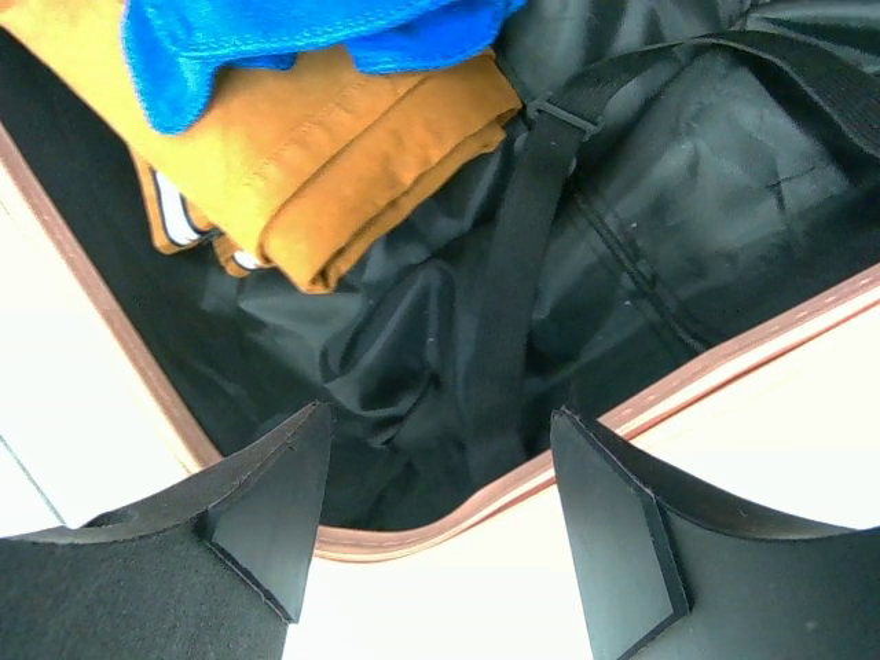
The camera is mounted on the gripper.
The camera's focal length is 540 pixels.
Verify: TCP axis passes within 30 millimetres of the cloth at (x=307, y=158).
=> No
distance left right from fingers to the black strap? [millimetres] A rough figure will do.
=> 125 millimetres right
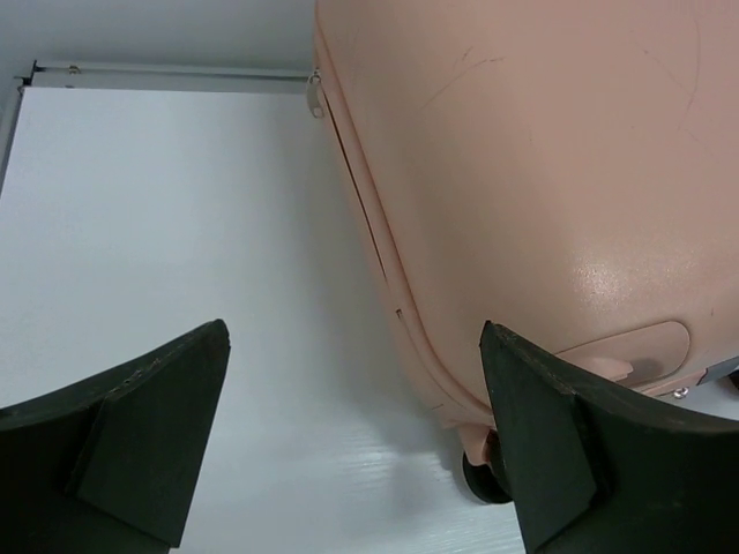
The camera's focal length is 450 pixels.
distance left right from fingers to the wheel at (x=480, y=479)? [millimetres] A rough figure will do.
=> 92 millimetres right
